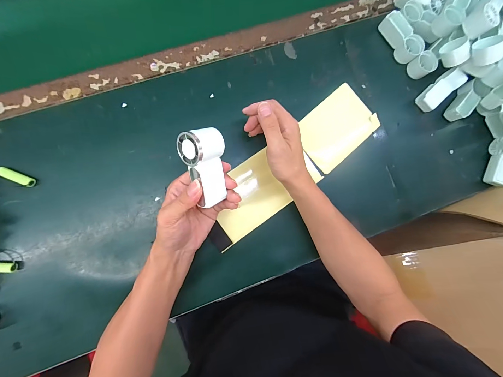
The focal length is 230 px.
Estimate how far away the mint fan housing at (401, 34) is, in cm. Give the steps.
Opposite edges: (383, 18), (415, 57)
Actual span ≈ 9.5 cm
Span in the image = √((415 - 383)² + (57 - 18)²) = 50 px
Distance from the camera = focal length · actual span / span in the image = 230 · 9.5 / 50 = 43.7 cm
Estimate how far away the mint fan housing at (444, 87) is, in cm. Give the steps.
Opposite edges: (419, 107), (462, 71)
Actual span ≈ 10.7 cm
Span in the image = √((462 - 419)² + (107 - 71)²) = 56 px
Distance from the camera = focal length · actual span / span in the image = 230 · 10.7 / 56 = 43.9 cm
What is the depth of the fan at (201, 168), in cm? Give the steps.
Opposite edges: (196, 129), (213, 206)
Actual span ≈ 9.7 cm
Span in the image = √((213 - 196)² + (206 - 129)²) = 79 px
Distance from the camera = focal length · actual span / span in the image = 230 · 9.7 / 79 = 28.2 cm
